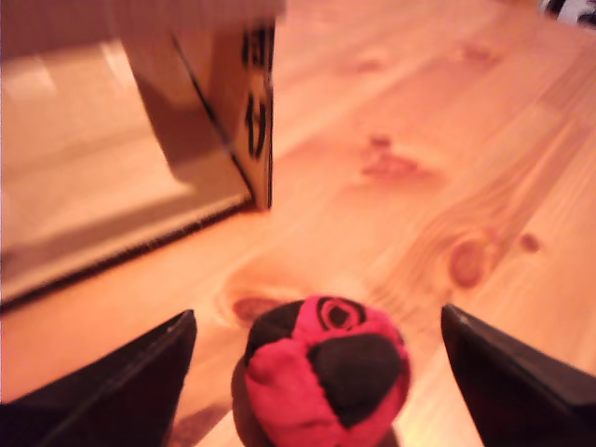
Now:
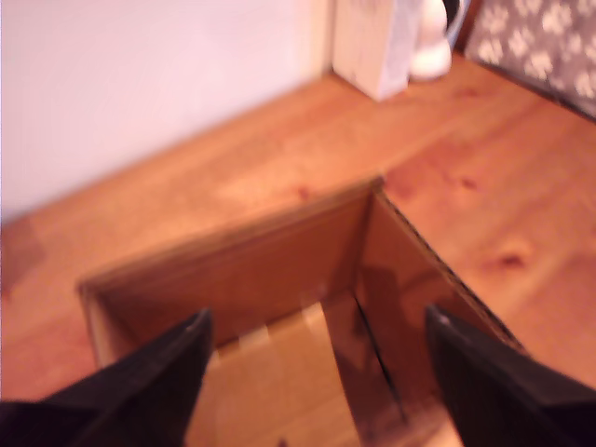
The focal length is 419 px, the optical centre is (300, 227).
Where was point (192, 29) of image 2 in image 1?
out of view
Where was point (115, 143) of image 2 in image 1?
out of view
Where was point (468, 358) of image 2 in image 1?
on the gripper
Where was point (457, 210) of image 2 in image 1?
[335, 24]
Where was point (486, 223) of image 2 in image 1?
[368, 32]
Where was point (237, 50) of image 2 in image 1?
out of view
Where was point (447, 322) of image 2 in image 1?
on the gripper
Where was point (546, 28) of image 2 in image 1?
out of view
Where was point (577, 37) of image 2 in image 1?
out of view
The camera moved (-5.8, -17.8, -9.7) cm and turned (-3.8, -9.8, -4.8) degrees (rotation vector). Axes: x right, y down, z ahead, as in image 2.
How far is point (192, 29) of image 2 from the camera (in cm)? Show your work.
In image 1: out of view, so can't triangulate
Depth by eye ≈ 47.1 cm
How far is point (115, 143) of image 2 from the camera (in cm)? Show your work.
In image 1: out of view, so can't triangulate
Depth by eye ≈ 50.0 cm
